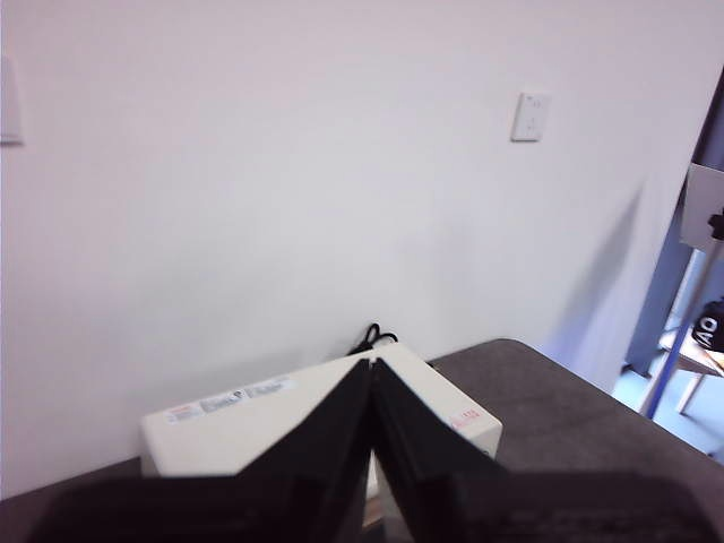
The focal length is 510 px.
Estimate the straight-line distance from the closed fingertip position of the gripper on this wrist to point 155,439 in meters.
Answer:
0.495

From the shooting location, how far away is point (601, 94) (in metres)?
1.120

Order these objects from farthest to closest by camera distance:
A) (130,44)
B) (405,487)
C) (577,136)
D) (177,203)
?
(577,136) → (177,203) → (130,44) → (405,487)

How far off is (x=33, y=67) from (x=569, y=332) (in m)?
1.346

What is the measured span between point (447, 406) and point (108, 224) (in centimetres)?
47.8

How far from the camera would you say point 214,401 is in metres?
0.604

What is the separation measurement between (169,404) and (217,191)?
0.338 meters

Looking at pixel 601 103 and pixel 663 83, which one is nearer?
pixel 601 103

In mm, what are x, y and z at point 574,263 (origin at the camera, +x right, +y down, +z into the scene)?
(522, -24, 1322)

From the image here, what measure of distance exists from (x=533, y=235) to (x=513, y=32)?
17.67 inches

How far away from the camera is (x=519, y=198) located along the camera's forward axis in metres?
1.094

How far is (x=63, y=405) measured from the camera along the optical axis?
27.38 inches

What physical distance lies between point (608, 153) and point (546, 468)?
29.89 inches

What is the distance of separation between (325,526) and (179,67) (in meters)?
0.658

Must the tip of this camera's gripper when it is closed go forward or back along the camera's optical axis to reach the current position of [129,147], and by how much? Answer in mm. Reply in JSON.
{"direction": "forward", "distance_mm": 501}

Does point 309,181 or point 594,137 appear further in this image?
point 594,137

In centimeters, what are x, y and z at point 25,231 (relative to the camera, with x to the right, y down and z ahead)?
(-39.6, -4.7, 59.3)

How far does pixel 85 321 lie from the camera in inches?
26.38

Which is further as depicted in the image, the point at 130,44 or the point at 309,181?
the point at 309,181

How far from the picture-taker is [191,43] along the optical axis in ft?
2.038

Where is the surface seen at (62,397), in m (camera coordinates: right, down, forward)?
(-0.411, 0.168, 0.690)

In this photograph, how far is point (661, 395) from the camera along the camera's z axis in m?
1.378

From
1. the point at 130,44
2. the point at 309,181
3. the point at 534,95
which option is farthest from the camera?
the point at 534,95

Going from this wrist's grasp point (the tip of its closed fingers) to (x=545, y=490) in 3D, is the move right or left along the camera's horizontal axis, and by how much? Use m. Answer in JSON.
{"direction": "right", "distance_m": 0.018}

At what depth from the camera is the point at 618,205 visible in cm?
133.8

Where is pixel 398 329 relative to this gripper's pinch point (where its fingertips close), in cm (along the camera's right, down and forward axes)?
(5.6, 8.6, 90.8)

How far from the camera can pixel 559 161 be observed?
1122mm
